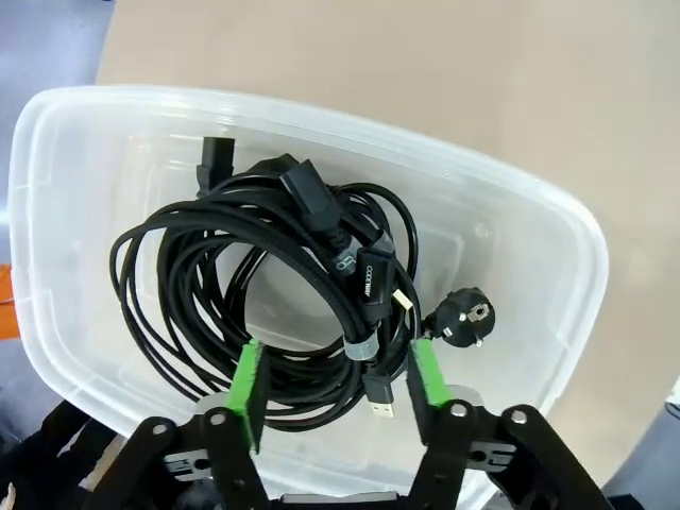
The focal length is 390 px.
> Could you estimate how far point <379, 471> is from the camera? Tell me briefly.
The range from the camera to point <379, 471> is 0.323 m.
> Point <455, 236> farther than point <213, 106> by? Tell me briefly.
Point <455, 236> sits deeper in the scene than point <213, 106>, by 0.107 m.
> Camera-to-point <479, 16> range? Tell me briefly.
In camera coordinates, point <479, 16> has a depth of 0.212 m.
